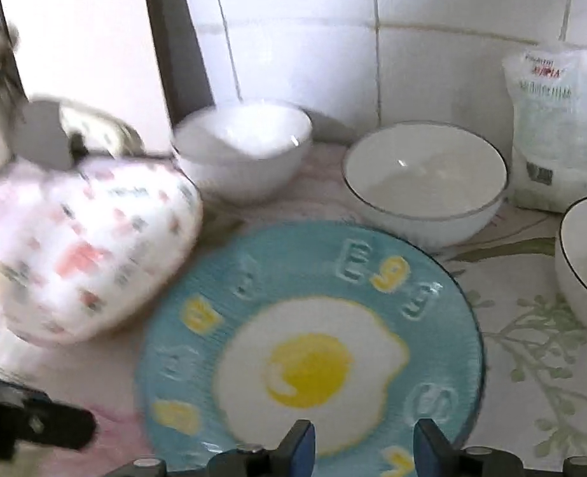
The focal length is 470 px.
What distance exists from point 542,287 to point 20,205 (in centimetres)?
57.2

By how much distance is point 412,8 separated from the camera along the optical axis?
1.148 ft

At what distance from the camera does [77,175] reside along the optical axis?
21.16 inches

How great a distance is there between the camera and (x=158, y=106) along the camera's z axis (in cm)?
47.0

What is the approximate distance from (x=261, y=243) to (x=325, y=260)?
1.81 inches

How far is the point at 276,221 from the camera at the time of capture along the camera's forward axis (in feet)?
1.328

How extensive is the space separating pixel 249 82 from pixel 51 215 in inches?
9.48

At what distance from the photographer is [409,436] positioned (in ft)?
0.748

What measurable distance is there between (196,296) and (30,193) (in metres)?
0.365

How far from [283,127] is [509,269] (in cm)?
23.4

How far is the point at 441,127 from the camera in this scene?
368 mm

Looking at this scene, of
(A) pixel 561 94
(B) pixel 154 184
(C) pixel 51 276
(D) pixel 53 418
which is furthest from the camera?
(B) pixel 154 184

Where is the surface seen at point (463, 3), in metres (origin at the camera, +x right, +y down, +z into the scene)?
(0.124, -0.192, 0.326)

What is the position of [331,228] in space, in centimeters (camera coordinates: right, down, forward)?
(2.6, -0.7, 32.8)

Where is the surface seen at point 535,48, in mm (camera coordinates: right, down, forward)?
(182, -160, 320)

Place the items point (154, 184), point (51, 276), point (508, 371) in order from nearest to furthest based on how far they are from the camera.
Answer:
point (508, 371)
point (51, 276)
point (154, 184)

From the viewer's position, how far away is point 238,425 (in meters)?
0.259

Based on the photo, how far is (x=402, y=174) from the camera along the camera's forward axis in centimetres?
37.4

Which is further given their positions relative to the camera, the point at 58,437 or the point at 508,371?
the point at 508,371

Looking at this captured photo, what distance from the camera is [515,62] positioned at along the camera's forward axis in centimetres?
30.7

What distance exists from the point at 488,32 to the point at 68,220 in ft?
1.373

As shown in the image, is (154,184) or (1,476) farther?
(154,184)

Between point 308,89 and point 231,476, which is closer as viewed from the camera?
point 231,476
